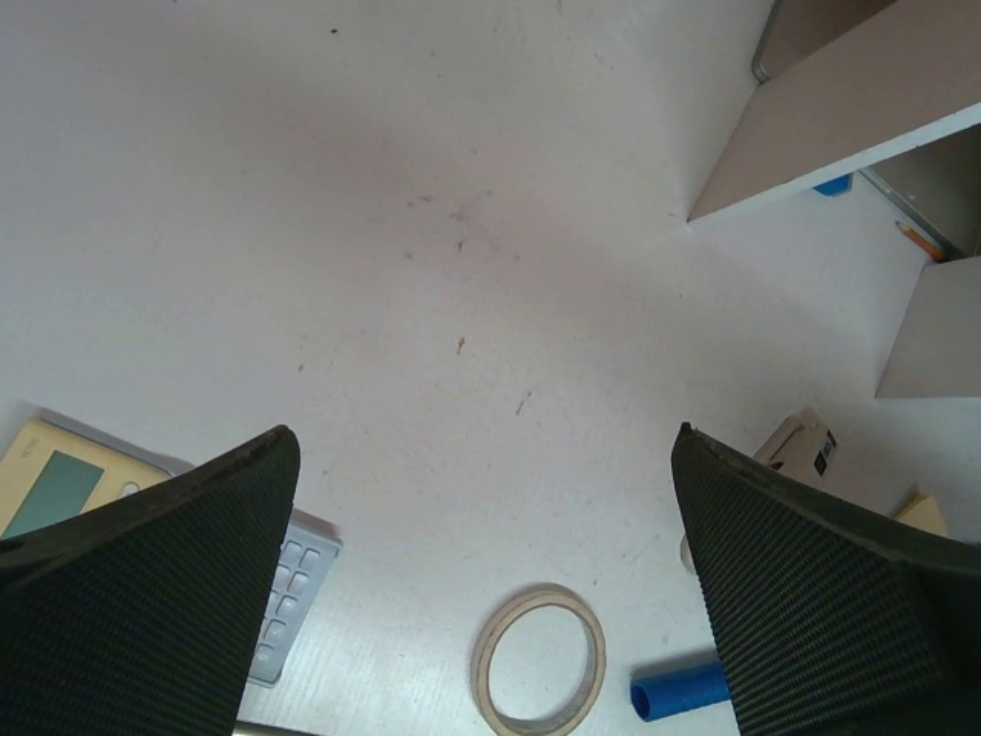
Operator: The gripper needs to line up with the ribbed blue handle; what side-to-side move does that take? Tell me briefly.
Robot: Roughly 11.6 centimetres to the right.
